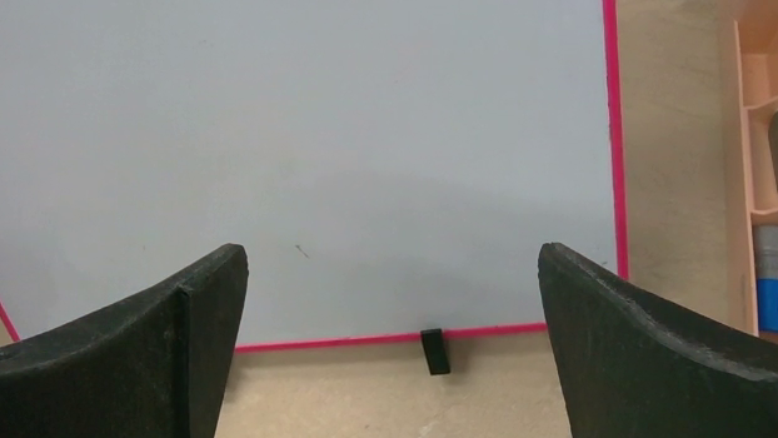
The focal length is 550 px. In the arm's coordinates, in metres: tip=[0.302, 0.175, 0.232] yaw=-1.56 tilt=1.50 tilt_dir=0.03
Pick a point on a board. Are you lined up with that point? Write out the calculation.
Board: at (293, 74)
Going straight down, the gripper lands at: (481, 426)
Offset right in the picture ≈ -0.067 m
Offset up in the picture ≈ 0.143 m
Picture right, in the arm's axes = (cos(yaw), sin(yaw)) = (cos(-1.56), sin(-1.56)) = (0.011, -1.000)
Picture up, in the arm's axes = (-sin(yaw), cos(yaw)) = (1.000, 0.011)
Move = offset right × picture right + offset up × picture up = -0.067 × (0.011, -1.000) + 0.143 × (1.000, 0.011) = (0.142, 0.069) m
Target = tip + move = (0.302, 0.175) + (0.142, 0.069) = (0.444, 0.244) m
Length of the move = √(0.142² + 0.069²) = 0.158 m
Lined up (within 0.02 m)? 0.158 ≥ 0.02, so no
